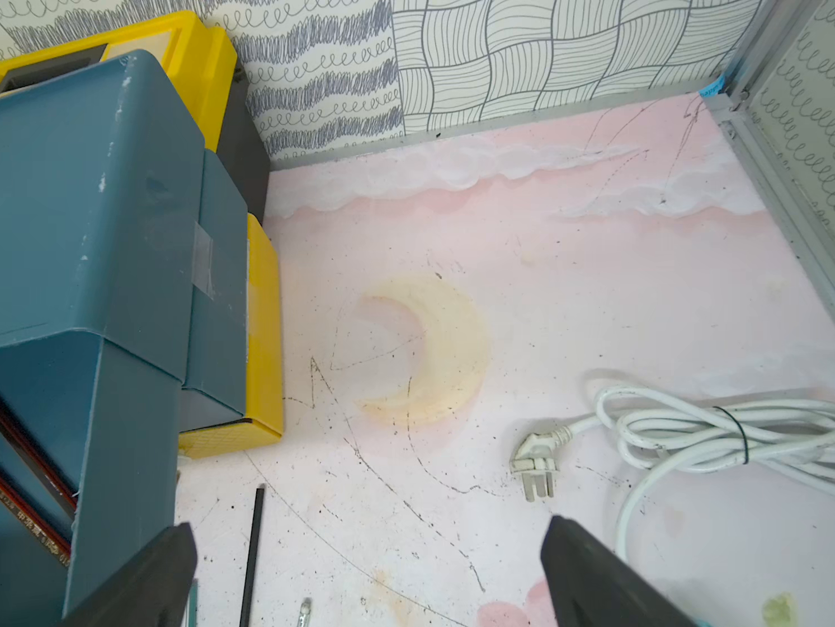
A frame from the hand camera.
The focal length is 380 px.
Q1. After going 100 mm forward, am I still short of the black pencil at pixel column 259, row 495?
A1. Yes.

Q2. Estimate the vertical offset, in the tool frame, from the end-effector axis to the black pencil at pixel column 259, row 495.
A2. Down 188 mm.

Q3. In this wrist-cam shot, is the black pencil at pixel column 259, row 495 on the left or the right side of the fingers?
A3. Left.

